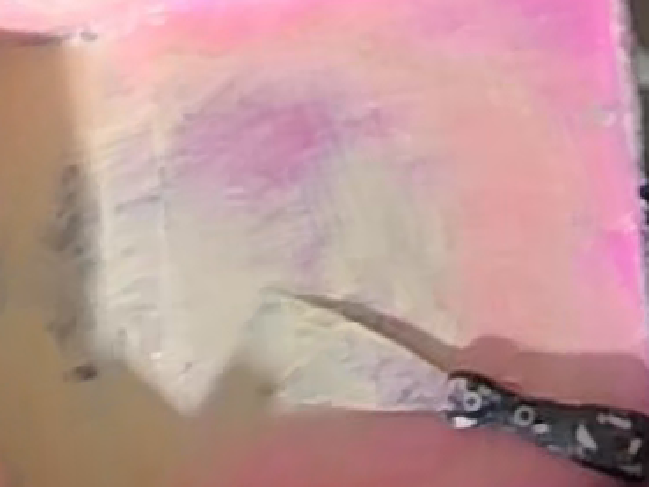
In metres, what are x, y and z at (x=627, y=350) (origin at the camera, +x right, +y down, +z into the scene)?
(0.139, 0.049, 0.551)

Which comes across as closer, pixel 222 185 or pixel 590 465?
pixel 590 465

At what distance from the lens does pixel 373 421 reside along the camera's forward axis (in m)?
0.591

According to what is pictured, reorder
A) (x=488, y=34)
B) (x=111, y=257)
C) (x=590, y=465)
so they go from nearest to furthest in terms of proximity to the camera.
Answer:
(x=590, y=465) → (x=488, y=34) → (x=111, y=257)

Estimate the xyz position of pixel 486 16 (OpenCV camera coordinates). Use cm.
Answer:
(7.8, -11.0, 58.7)

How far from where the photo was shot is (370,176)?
60.0 cm

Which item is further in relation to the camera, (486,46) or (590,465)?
(486,46)

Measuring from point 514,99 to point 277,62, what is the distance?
0.121 meters

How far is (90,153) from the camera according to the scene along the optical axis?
26.53 inches

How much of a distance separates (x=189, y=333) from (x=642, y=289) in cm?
22.6

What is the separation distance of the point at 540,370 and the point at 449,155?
0.112 m

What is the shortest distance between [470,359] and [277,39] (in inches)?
7.31

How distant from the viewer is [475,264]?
57.9 centimetres

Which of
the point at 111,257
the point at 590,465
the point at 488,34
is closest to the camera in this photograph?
the point at 590,465

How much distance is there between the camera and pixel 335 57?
0.607 m

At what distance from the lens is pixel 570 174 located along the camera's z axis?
0.570 meters

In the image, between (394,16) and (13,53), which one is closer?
(394,16)

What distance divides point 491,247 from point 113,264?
0.205 m

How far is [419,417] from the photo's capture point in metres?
0.580

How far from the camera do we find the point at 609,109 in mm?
566

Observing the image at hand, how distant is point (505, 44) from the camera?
584 mm

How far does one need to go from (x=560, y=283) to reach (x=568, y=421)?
2.64 inches

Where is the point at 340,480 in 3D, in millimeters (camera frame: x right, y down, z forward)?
(8, 115, 595)
